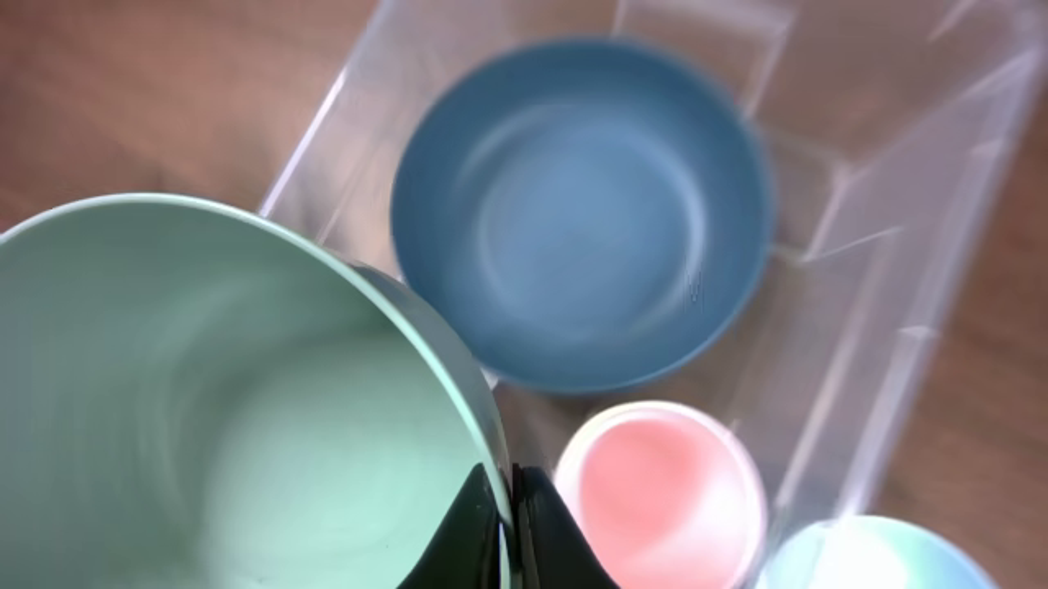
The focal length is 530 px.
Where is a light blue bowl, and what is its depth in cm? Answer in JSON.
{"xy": [583, 215], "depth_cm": 32.5}
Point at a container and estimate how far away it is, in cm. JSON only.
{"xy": [881, 89], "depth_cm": 28.4}
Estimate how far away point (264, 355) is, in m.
0.128
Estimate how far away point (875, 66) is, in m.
0.272
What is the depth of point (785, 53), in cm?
28.4
